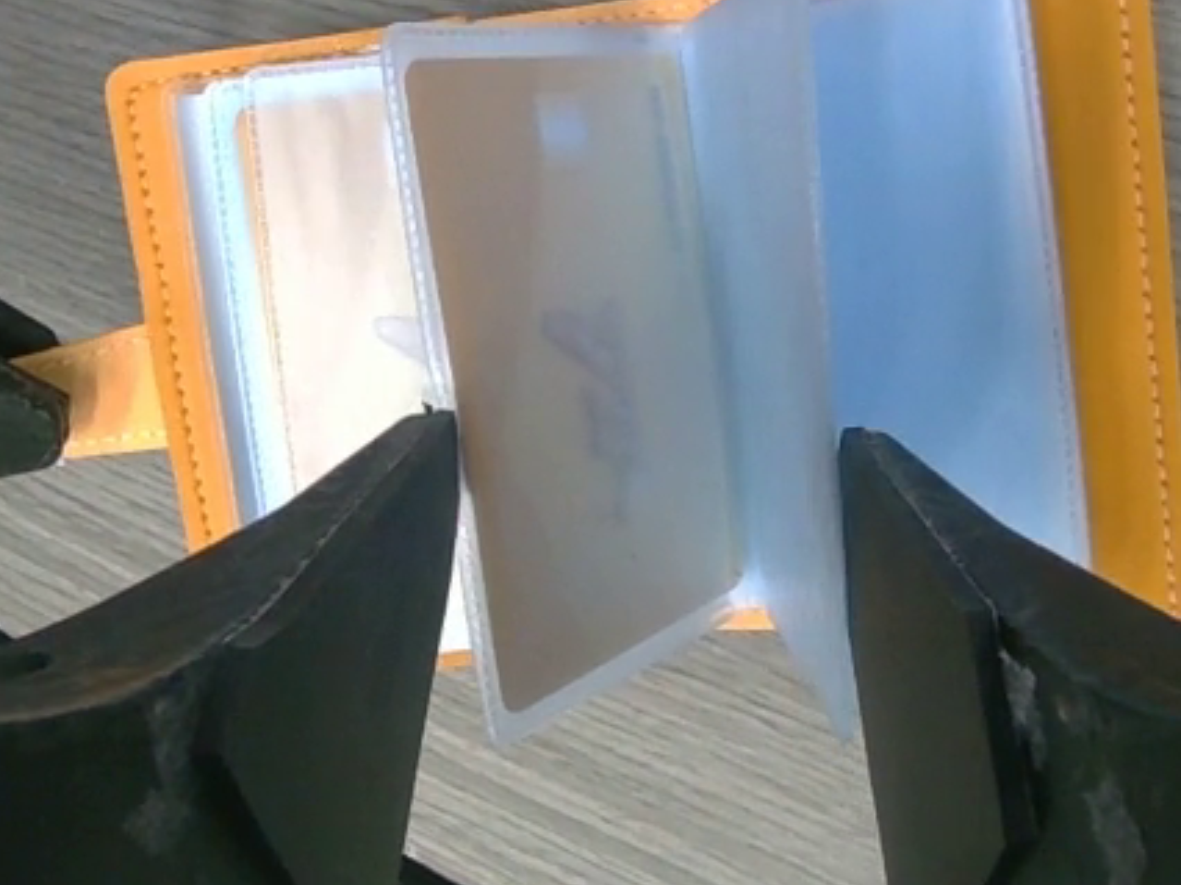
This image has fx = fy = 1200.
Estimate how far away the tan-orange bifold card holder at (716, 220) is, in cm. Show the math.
Actual span ≈ 8.8 cm
Edge pixels: (561, 11), (664, 654)
Span in the image = sqrt((664 - 561)^2 + (654 - 11)^2) = 651 px
Distance from the camera = focal length * actual span / span in the image = 1200 * 8.8 / 651 = 16.2 cm
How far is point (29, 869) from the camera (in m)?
0.055
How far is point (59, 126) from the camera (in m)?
0.239
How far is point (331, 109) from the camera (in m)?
0.178
